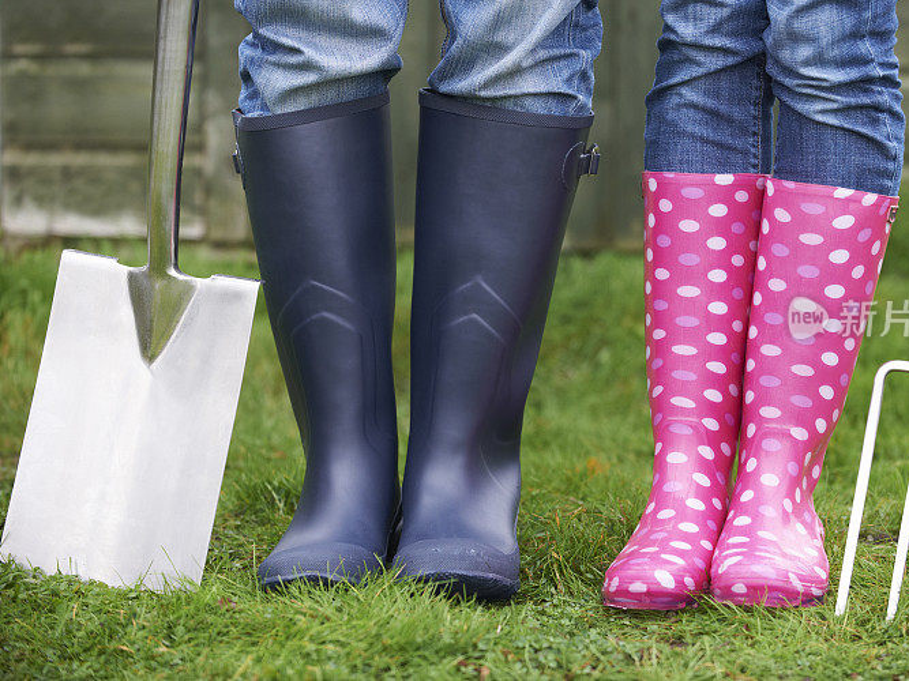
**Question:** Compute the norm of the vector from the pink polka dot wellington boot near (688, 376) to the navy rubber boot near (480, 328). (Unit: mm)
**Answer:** 175 millimetres

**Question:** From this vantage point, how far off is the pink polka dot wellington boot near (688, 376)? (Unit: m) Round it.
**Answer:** 1.31 metres

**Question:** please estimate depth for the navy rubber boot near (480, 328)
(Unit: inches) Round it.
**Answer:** 50 inches

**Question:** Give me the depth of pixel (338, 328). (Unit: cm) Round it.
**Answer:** 127 centimetres

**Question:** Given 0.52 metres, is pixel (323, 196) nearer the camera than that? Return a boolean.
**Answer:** false

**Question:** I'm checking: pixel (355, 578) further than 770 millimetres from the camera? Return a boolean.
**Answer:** true

